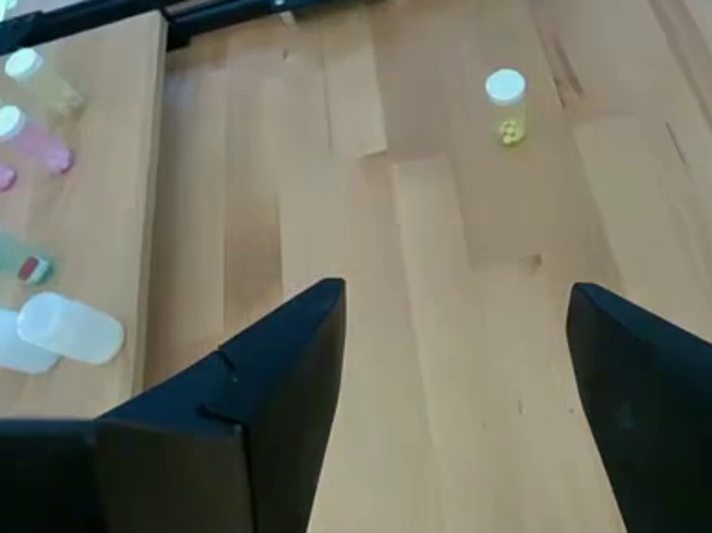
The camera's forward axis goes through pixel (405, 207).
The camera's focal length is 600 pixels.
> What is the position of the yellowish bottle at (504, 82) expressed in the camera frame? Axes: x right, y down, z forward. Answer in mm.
(72, -90, 436)
